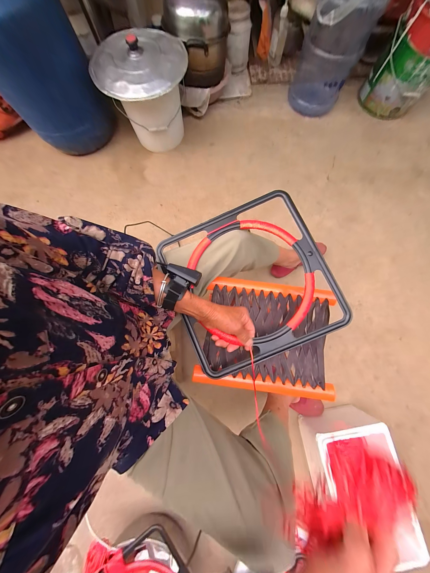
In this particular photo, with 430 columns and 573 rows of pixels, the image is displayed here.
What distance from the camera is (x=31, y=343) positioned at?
0.16 m

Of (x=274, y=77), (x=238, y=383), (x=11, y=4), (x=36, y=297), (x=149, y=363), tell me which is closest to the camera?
(x=36, y=297)

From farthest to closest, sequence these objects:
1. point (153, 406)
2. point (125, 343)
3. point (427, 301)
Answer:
point (427, 301), point (153, 406), point (125, 343)

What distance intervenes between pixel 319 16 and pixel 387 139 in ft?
1.90

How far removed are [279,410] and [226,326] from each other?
0.36 metres

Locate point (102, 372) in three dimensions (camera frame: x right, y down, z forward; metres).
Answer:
(-0.133, 0.101, 0.217)

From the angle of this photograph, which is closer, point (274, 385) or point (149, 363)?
point (149, 363)

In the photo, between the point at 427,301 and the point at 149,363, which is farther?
the point at 427,301

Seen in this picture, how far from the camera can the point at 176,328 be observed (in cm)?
73.8

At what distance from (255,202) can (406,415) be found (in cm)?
95.9

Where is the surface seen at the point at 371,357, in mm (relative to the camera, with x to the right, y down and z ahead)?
(631, 285, 744)

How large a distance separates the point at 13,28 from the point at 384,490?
1.32 metres

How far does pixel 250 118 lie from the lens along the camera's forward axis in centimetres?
89.3

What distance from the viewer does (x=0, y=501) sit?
121 mm

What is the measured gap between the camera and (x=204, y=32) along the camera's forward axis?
727 millimetres

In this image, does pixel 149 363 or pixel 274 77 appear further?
pixel 274 77

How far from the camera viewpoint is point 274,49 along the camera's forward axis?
906 mm

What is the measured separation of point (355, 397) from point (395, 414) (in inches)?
6.00

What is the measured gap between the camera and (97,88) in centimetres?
67.8

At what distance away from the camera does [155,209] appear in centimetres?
84.4

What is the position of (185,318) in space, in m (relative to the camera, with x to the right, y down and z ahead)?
(-0.062, 0.067, 0.390)

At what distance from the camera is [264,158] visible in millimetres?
873

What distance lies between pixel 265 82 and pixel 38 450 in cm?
160.1
